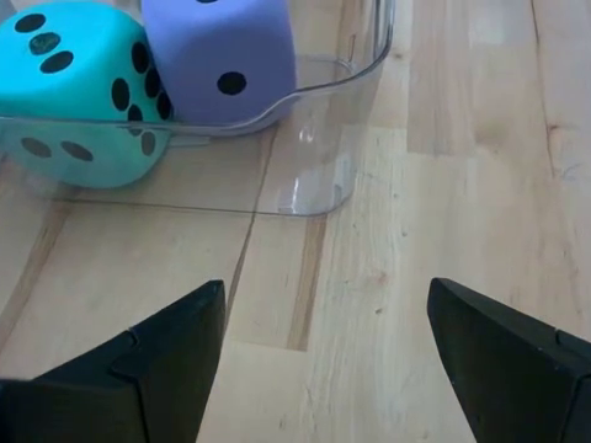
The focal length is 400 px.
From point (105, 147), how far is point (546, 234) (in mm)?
250

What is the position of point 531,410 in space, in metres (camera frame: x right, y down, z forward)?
(0.040, 0.032, 0.066)

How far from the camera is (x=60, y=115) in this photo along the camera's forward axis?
198 mm

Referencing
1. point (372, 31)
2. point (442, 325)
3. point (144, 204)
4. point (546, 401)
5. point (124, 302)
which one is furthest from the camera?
point (372, 31)

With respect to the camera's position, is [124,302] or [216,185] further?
[216,185]

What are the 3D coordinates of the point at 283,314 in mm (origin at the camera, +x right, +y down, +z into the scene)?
(-6, 49, 210)

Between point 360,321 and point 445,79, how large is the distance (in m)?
0.19

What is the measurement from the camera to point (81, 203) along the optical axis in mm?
258

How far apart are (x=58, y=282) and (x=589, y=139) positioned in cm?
33.8

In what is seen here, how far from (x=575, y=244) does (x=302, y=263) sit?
0.494ft

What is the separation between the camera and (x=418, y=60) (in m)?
0.30

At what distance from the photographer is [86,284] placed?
0.746ft

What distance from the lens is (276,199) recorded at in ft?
0.81

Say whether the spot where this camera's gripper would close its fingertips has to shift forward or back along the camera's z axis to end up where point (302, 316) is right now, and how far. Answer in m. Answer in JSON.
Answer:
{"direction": "forward", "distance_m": 0.100}

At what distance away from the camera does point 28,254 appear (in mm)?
241

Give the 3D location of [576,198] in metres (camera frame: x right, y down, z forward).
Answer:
(0.164, -0.013, 0.232)

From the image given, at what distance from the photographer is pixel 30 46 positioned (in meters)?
0.21

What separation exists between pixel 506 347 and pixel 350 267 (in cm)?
14.9

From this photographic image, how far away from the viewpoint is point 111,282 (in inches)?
8.95

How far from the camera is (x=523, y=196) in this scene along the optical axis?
0.773ft

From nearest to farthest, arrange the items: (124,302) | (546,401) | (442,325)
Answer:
(546,401) < (442,325) < (124,302)

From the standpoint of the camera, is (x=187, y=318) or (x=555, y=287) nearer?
(x=187, y=318)

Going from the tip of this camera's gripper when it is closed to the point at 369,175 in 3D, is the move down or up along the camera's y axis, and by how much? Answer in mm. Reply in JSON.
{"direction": "up", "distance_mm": 49}

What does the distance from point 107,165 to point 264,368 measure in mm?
146

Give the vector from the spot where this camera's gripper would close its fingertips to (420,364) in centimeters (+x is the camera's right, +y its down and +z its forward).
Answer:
(5.1, 4.9, 8.3)

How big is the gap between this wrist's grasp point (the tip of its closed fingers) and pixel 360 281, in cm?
11.1

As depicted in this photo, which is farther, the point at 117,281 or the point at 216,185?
the point at 216,185
